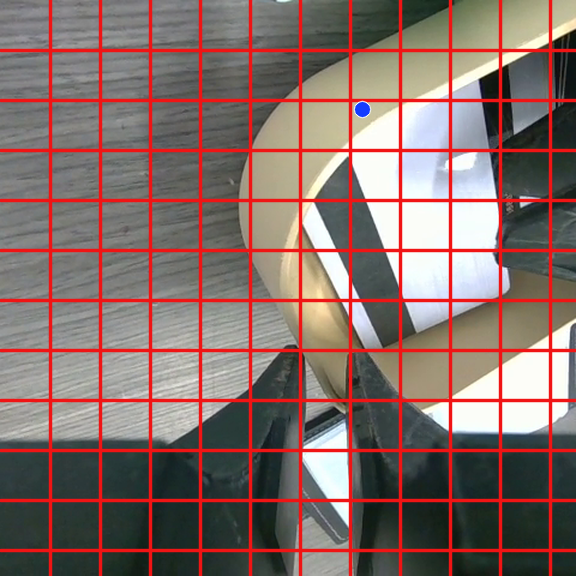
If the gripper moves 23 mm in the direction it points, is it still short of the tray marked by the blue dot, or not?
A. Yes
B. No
B
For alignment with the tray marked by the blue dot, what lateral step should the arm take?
9 mm to the right
